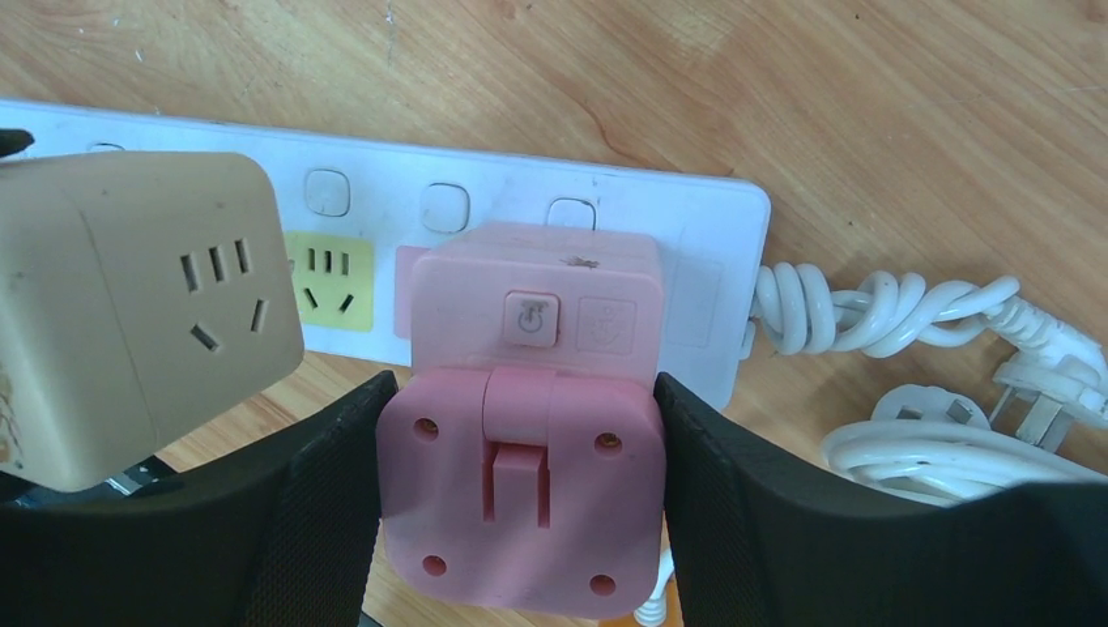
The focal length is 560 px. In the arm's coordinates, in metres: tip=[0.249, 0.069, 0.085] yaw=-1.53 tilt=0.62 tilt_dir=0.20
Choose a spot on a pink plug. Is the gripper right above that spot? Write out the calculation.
Pink plug: at (520, 443)
Going straight down, the gripper lands at: (526, 383)
Offset right in the image ≈ 0.003 m
Offset up in the image ≈ -0.003 m
Image right, in the arm's axes = (cos(yaw), sin(yaw)) = (cos(-1.53), sin(-1.53)) = (0.041, -0.999)
Image up, in the arm's axes = (-sin(yaw), cos(yaw)) = (0.999, 0.041)
Move = offset right * image right + offset up * image up = 0.003 * (0.041, -0.999) + (-0.003) * (0.999, 0.041) = (-0.003, -0.003) m
New position = tip + move = (0.249, 0.069) + (-0.003, -0.003) = (0.246, 0.066) m
Distance to move = sqrt((-0.003)^2 + (-0.003)^2) = 0.004 m
Lined up (within 0.02 m)? 0.004 < 0.02, so yes
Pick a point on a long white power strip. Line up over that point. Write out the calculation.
Long white power strip: at (393, 195)
Going straight down, the gripper lands at: (526, 383)
Offset right in the image ≈ -0.052 m
Offset up in the image ≈ 0.046 m
Image right, in the arm's axes = (cos(yaw), sin(yaw)) = (cos(-1.53), sin(-1.53)) = (0.041, -0.999)
Image up, in the arm's axes = (-sin(yaw), cos(yaw)) = (0.999, 0.041)
Move = offset right * image right + offset up * image up = -0.052 * (0.041, -0.999) + 0.046 * (0.999, 0.041) = (0.044, 0.054) m
New position = tip + move = (0.249, 0.069) + (0.044, 0.054) = (0.293, 0.123) m
Distance to move = sqrt(0.044^2 + 0.054^2) = 0.070 m
Lined up before moving (within 0.02 m)? 0.070 >= 0.02, so no
